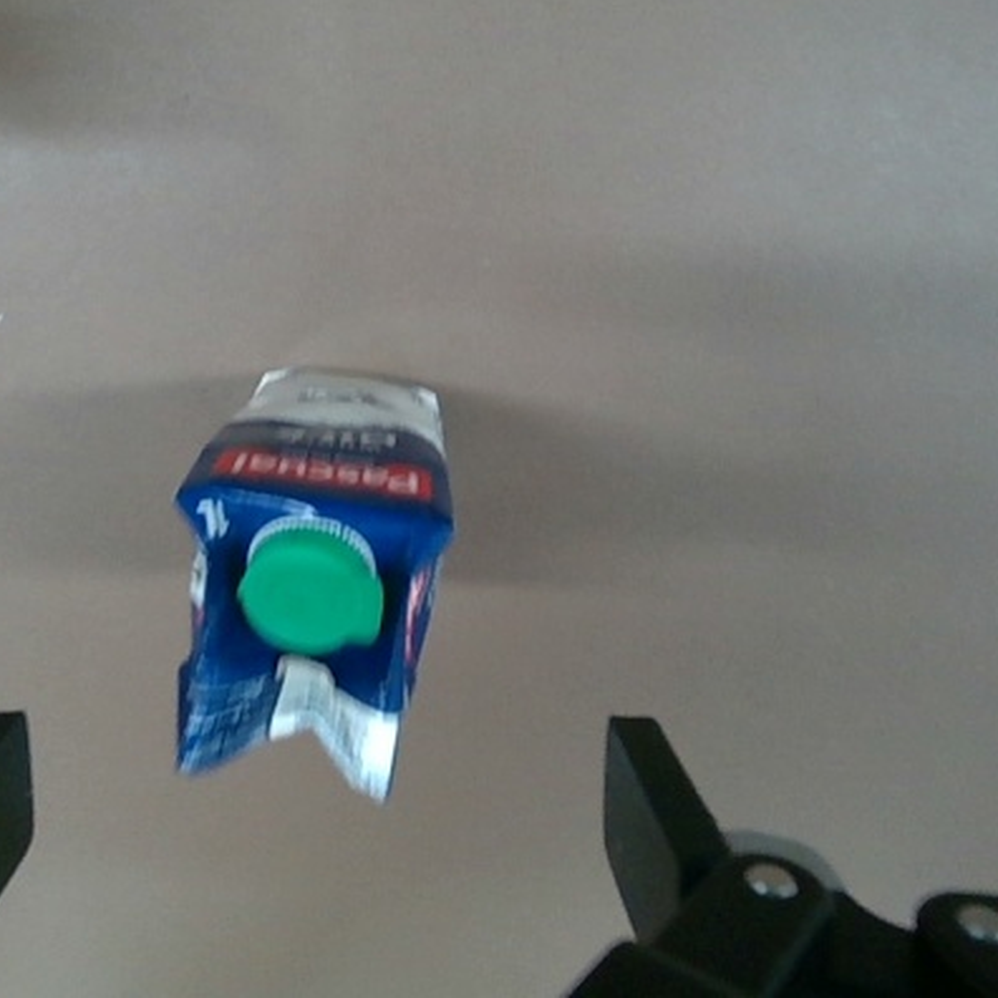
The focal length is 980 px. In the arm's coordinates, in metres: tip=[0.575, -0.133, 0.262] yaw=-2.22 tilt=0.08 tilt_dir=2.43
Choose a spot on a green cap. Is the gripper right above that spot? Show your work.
Green cap: at (311, 588)
Where the gripper would land: (336, 620)
Offset right in the image: about -0.006 m
Offset up in the image: about 0.008 m
Image right, in the arm's axes = (cos(yaw), sin(yaw)) = (cos(-2.22), sin(-2.22)) = (-0.605, -0.797)
Image up, in the arm's axes = (-sin(yaw), cos(yaw)) = (0.797, -0.605)
Move = offset right * image right + offset up * image up = -0.006 * (-0.605, -0.797) + 0.008 * (0.797, -0.605) = (0.010, 0.000) m
Target = tip + move = (0.575, -0.133) + (0.010, 0.000) = (0.585, -0.133) m
Length of the move = sqrt(0.010^2 + 0.000^2) = 0.010 m
Lined up (within 0.02 m)? 0.010 < 0.02, so yes
